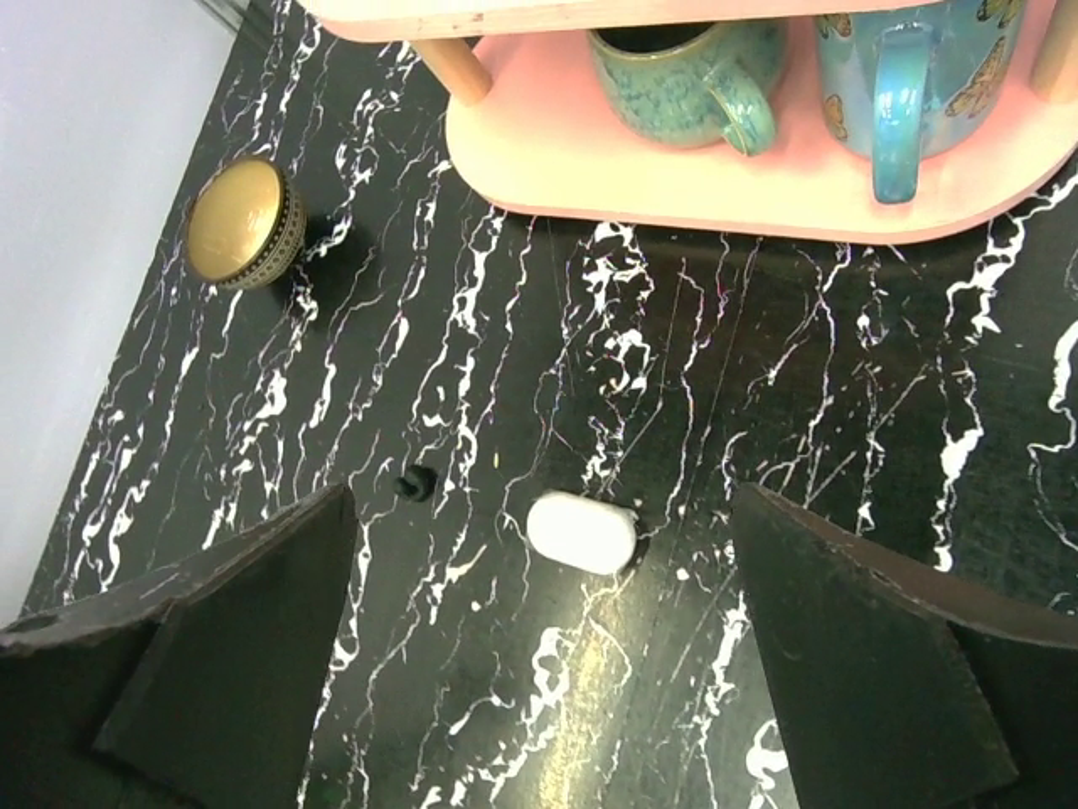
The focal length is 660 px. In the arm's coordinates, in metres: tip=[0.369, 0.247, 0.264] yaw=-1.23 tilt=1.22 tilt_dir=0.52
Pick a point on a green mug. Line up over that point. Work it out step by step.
Green mug: pixel (691, 85)
Going straight down, the gripper lands at: (738, 569)
Gap right in the image: about 0.017 m, after correcting for the viewing angle (in raw pixels, the point is left of the landing spot)
Gap up in the image: about 0.232 m
Image right, in the arm's axes = (cos(yaw), sin(yaw)) = (cos(-1.23), sin(-1.23)) = (0.334, -0.942)
Image up, in the arm's axes = (-sin(yaw), cos(yaw)) = (0.942, 0.334)
Move = gap right * image right + gap up * image up = 0.017 * (0.334, -0.942) + 0.232 * (0.942, 0.334) = (0.224, 0.061) m
Goal = tip + move = (0.369, 0.247) + (0.224, 0.061) = (0.593, 0.308) m
Distance to move = sqrt(0.224^2 + 0.061^2) = 0.232 m
Lined up to begin with (within 0.02 m)? 0.232 >= 0.02, so no
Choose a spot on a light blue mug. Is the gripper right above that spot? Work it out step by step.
Light blue mug: pixel (912, 76)
Going straight down, the gripper lands at: (738, 569)
Gap right in the image: about 0.107 m
Gap up in the image: about 0.172 m
Image right, in the arm's axes = (cos(yaw), sin(yaw)) = (cos(-1.23), sin(-1.23)) = (0.334, -0.942)
Image up, in the arm's axes = (-sin(yaw), cos(yaw)) = (0.942, 0.334)
Move = gap right * image right + gap up * image up = 0.107 * (0.334, -0.942) + 0.172 * (0.942, 0.334) = (0.198, -0.043) m
Goal = tip + move = (0.369, 0.247) + (0.198, -0.043) = (0.567, 0.204) m
Distance to move = sqrt(0.198^2 + (-0.043)^2) = 0.203 m
Lined up (within 0.02 m)? 0.203 >= 0.02, so no
